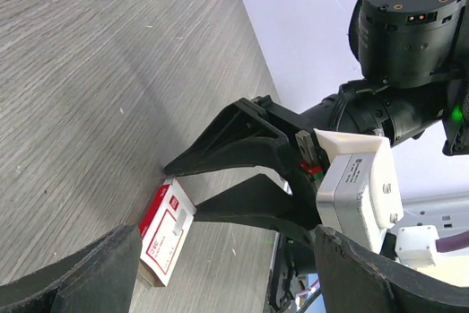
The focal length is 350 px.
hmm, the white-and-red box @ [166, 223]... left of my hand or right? left
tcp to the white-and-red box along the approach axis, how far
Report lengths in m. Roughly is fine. 0.07
